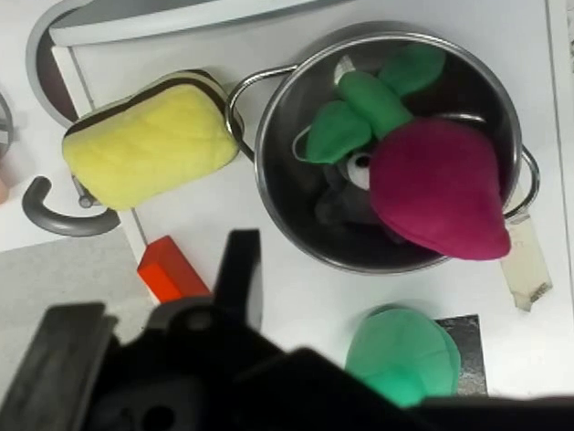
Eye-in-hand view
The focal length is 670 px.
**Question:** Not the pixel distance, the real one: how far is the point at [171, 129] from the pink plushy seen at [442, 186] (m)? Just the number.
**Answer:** 0.126

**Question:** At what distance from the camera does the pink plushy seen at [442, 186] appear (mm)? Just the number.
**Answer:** 288

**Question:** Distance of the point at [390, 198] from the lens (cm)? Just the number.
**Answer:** 29.8

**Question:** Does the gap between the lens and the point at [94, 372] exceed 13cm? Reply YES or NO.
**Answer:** NO

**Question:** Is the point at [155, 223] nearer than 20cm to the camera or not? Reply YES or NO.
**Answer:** NO

